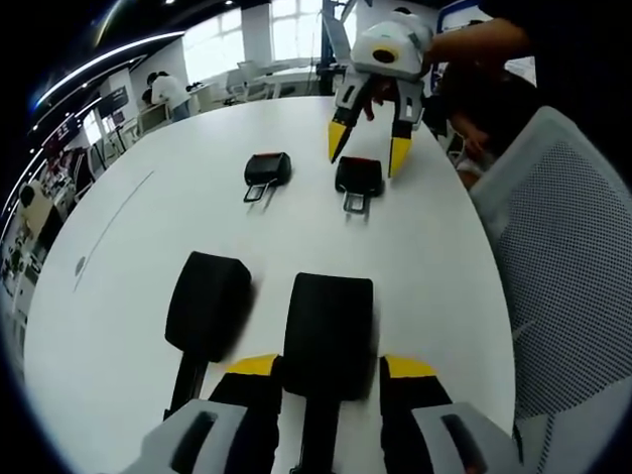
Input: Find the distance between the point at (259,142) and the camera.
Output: ~32.7 cm
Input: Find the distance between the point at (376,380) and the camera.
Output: ~11.5 cm
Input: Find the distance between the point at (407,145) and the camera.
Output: ~21.0 cm
